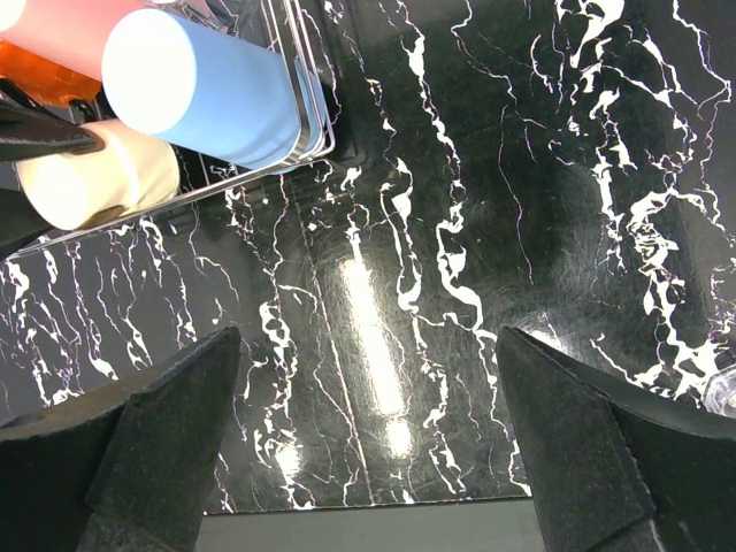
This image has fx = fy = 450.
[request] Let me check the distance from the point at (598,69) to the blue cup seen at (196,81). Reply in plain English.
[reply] From the point at (598,69) to the blue cup seen at (196,81) it is 260 millimetres.
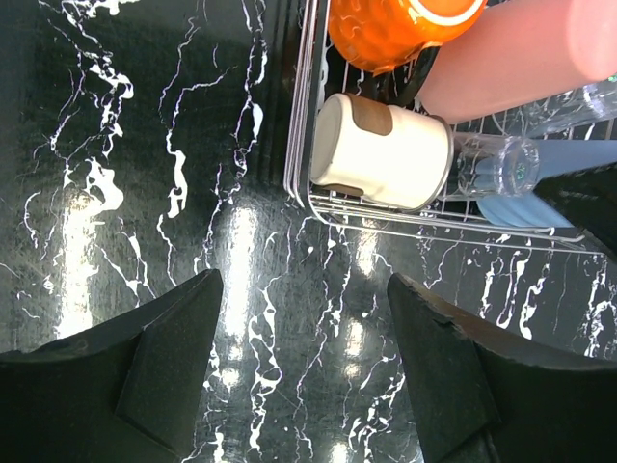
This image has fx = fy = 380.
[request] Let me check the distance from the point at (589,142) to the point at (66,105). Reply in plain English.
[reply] From the point at (589,142) to the point at (66,105) it is 392 millimetres.
